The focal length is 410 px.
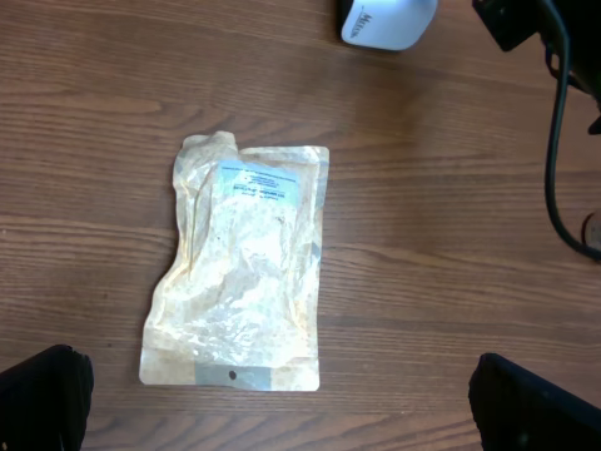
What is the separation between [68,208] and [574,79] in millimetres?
403

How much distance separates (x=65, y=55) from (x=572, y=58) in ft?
1.335

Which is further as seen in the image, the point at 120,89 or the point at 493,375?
the point at 120,89

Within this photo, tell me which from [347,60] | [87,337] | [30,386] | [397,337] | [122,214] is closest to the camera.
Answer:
[30,386]

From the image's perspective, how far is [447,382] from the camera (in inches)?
16.55

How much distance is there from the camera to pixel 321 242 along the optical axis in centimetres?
40.6

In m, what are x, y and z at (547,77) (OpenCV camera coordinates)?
(0.312, -0.188, 0.529)

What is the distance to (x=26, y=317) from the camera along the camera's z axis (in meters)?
0.321

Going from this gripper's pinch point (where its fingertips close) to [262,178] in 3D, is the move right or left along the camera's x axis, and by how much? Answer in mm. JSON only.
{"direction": "left", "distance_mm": 27}

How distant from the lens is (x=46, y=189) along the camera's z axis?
0.341 meters

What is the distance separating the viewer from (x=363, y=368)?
15.65 inches

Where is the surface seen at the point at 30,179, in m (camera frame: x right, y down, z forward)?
(-0.235, -0.040, 0.338)

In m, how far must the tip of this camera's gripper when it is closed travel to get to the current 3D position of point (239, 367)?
0.271

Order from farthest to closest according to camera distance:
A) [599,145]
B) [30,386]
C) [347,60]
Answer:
[599,145]
[347,60]
[30,386]

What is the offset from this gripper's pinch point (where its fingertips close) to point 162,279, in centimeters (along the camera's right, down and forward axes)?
(-10.9, 1.1, 23.7)

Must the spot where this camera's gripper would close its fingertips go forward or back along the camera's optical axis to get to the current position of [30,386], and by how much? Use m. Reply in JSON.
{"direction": "back", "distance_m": 0.021}

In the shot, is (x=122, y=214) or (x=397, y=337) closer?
(x=122, y=214)

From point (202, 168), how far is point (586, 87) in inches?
11.03

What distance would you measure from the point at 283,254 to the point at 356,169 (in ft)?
0.425

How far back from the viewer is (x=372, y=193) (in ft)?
1.414

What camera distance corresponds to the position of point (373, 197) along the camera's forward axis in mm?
431

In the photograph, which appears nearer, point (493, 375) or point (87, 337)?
point (493, 375)

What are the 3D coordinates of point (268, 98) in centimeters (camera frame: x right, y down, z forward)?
(-3.3, -13.0, 41.5)

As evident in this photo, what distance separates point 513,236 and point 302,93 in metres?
0.287

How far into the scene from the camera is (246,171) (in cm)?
35.1

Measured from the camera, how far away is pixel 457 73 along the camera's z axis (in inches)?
19.26

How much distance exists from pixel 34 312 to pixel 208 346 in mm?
147
